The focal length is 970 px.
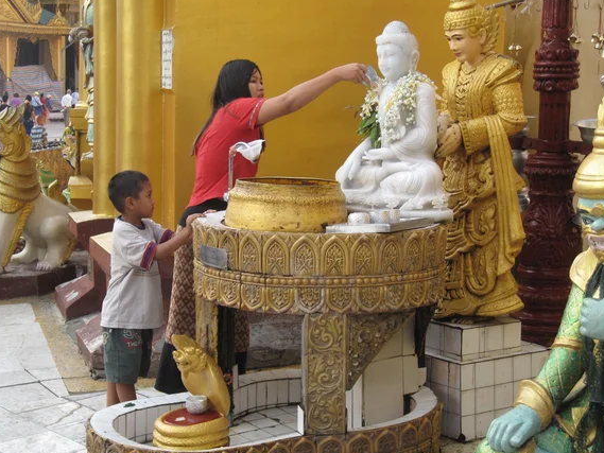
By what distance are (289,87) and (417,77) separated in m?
2.33

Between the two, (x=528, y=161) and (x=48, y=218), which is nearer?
(x=528, y=161)

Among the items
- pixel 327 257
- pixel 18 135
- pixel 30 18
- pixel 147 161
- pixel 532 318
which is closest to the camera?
pixel 327 257

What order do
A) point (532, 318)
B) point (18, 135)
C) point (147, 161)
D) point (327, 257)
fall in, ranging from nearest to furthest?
point (327, 257)
point (532, 318)
point (147, 161)
point (18, 135)

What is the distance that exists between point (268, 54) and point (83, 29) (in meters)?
5.07

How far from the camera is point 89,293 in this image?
785cm

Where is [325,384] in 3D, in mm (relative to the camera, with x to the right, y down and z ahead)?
(94, 634, 3893)

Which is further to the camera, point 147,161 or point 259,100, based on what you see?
point 147,161

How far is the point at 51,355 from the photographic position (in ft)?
22.3

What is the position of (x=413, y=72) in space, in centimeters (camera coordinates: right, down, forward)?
(51, -71, 448)

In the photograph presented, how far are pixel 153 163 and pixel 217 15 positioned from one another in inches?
50.3

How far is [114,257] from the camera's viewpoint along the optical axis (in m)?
4.76

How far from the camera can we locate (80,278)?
27.3 ft

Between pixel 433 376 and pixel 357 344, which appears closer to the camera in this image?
pixel 357 344

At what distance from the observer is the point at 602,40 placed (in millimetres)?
6211

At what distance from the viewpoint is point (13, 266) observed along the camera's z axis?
922cm

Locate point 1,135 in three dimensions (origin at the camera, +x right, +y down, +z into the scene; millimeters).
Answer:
(-2771, -842, 8915)

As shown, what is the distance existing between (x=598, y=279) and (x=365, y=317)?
1.00m

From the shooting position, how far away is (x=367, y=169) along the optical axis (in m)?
4.55

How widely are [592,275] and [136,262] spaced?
221cm

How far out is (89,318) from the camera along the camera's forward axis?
25.3ft

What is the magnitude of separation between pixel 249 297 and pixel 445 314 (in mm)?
1308

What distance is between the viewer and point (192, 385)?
4.14 meters
